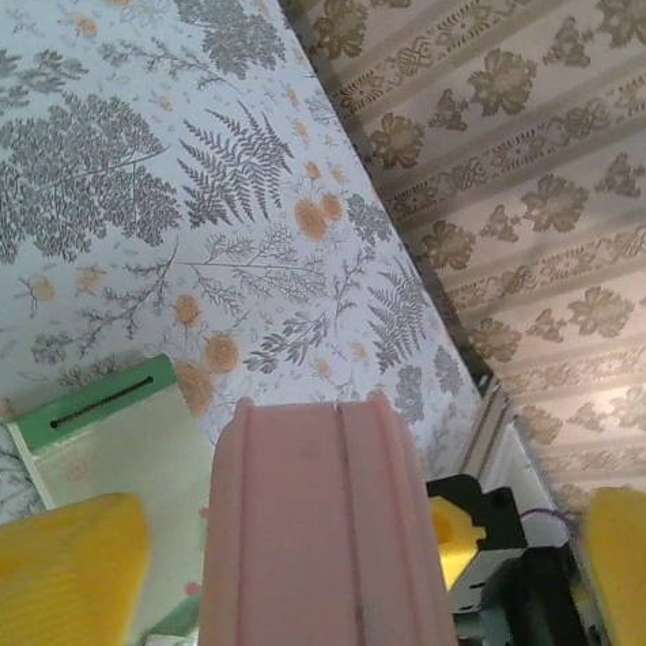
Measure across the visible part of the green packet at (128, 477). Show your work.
Actual span ~ 12.3 cm
Edges: (85, 388), (187, 596)
Span in the image = sqrt((187 - 85)**2 + (596 - 388)**2) = 232 px
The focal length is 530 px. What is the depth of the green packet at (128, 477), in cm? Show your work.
Distance = focal length * actual span / span in the image = 530 * 12.3 / 232 = 28.1 cm
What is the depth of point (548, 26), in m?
0.509
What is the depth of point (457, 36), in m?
0.548
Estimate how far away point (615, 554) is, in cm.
8.3
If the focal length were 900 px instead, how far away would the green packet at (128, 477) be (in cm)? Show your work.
Distance = focal length * actual span / span in the image = 900 * 12.3 / 232 = 47.7 cm
